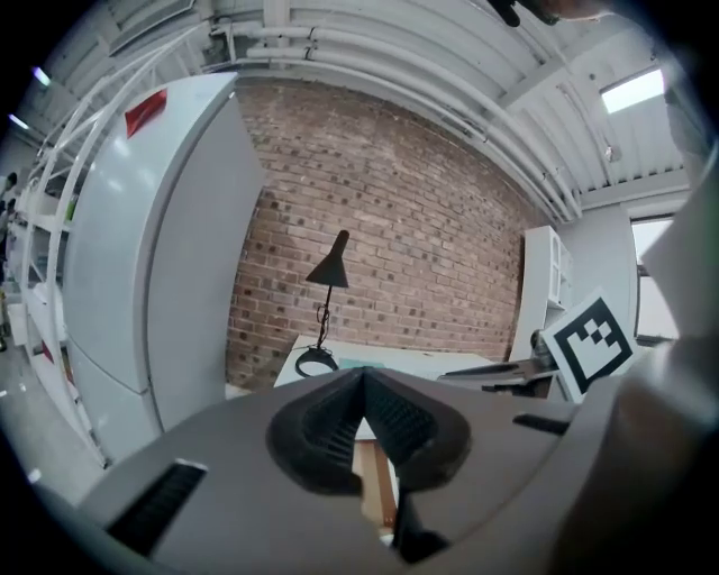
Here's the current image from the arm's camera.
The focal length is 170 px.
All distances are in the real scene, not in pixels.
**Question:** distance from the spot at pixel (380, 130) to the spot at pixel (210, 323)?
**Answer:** 1.450 meters

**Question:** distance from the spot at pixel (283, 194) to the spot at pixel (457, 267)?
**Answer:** 1.152 meters

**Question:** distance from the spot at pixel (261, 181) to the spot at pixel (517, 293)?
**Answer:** 2.093 meters

